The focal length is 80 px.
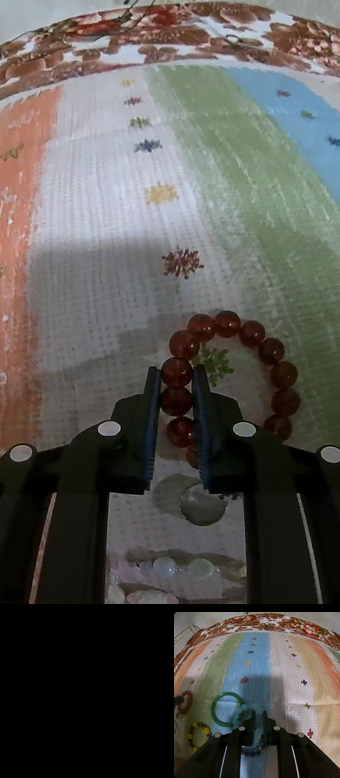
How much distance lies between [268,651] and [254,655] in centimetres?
5.3

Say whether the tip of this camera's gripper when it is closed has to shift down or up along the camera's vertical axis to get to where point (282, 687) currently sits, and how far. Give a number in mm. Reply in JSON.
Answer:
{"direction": "up", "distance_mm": 51}

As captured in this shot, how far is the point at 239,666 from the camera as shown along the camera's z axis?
0.203 meters

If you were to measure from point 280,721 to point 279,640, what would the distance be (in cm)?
32.3

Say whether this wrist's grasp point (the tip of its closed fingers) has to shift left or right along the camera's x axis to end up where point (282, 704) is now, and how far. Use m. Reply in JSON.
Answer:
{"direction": "right", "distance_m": 0.044}

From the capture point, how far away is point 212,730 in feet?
0.432

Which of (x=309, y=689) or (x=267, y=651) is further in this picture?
(x=267, y=651)

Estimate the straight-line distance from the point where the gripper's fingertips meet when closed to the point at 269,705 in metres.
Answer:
0.030

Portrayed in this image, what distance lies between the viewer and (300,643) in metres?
0.261

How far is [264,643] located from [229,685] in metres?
0.214

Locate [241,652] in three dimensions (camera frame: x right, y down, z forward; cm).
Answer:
(-5.5, -14.4, 23.6)

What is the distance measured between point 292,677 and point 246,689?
4.42 inches

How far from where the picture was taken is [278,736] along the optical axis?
68 mm

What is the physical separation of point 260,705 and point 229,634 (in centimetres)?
48.5

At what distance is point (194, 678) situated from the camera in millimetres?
206

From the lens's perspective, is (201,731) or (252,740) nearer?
(252,740)

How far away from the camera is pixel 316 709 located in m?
0.133

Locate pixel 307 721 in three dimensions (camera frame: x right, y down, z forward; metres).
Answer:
(0.100, 0.053, 0.125)

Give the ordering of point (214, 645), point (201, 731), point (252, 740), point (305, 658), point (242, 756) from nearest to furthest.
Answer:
1. point (252, 740)
2. point (242, 756)
3. point (201, 731)
4. point (305, 658)
5. point (214, 645)

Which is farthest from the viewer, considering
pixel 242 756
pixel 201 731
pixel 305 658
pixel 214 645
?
pixel 214 645

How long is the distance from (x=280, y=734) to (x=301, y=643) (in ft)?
1.261

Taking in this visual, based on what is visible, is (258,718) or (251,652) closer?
(258,718)

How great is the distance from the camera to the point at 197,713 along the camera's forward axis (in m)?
0.150

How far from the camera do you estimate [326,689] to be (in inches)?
5.90

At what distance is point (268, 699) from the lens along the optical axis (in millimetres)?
153

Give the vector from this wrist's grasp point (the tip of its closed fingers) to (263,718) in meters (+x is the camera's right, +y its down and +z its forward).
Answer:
(0.004, -0.003, -0.023)

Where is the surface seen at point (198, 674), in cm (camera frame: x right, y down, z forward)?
(-20.6, -7.2, 21.3)
